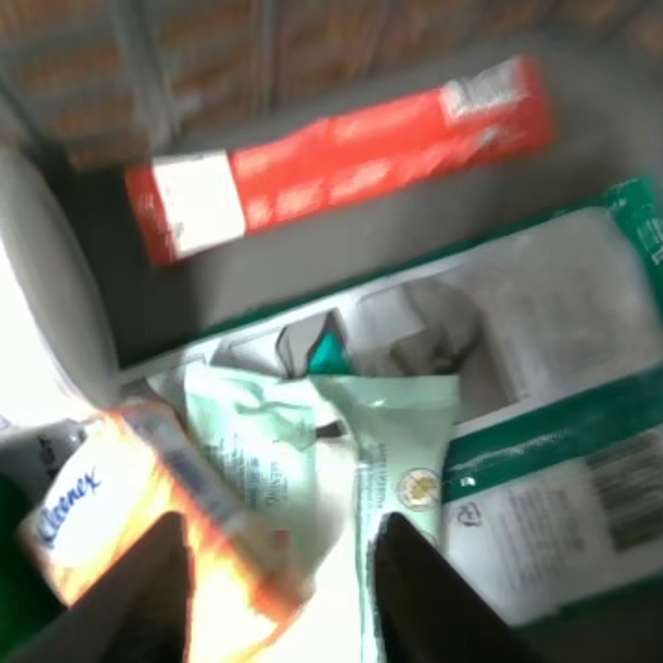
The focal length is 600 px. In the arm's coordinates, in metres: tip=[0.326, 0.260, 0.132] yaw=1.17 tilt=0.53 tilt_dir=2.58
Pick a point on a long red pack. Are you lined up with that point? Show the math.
Long red pack: pixel (209, 196)
Spot straight below the gripper: (245, 463)
Gap right in the picture: about -0.013 m
Gap up in the picture: about 0.088 m
Picture right, in the arm's axes = (cos(yaw), sin(yaw)) = (cos(1.17), sin(1.17)) = (0.390, 0.921)
Picture up, in the arm's axes = (-sin(yaw), cos(yaw)) = (-0.921, 0.390)
Move = gap right * picture right + gap up * picture up = -0.013 * (0.390, 0.921) + 0.088 * (-0.921, 0.390) = (-0.086, 0.022) m
Goal = tip + move = (0.326, 0.260) + (-0.086, 0.022) = (0.240, 0.282) m
Distance to move = sqrt((-0.086)^2 + 0.022^2) = 0.089 m
Lined up (within 0.02 m)? 0.089 >= 0.02, so no
